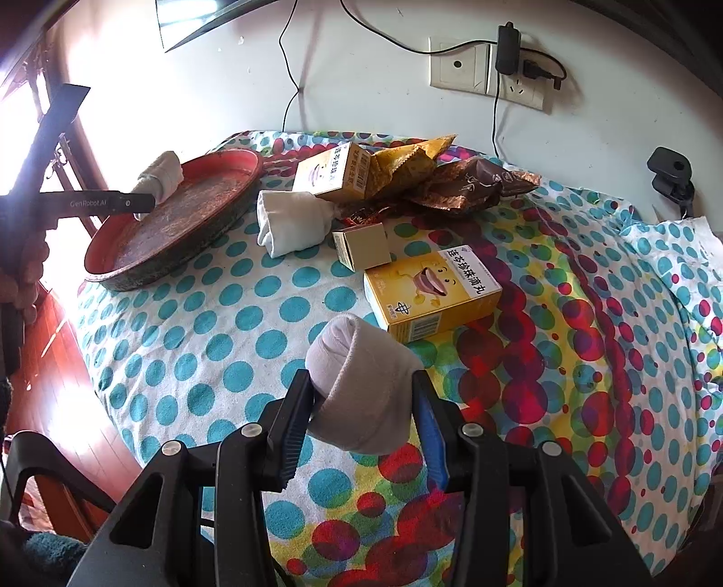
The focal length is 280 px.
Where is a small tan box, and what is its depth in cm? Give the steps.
Position in the image: (364, 245)
Edges: (356, 225), (367, 269)
Apparent span = sqrt((367 - 356)**2 + (269 - 225)**2) = 45 px
Actual span ~ 3.1 cm
Distance = focal length * actual span / apparent span = 280 * 3.1 / 45 = 19.3 cm
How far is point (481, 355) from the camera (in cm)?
17.8
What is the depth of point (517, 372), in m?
0.167
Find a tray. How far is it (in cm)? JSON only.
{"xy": [180, 225], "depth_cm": 32.0}
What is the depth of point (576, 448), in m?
0.125
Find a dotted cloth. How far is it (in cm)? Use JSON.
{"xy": [225, 325], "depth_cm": 21.0}
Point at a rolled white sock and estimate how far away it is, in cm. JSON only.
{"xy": [361, 384], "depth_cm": 10.4}
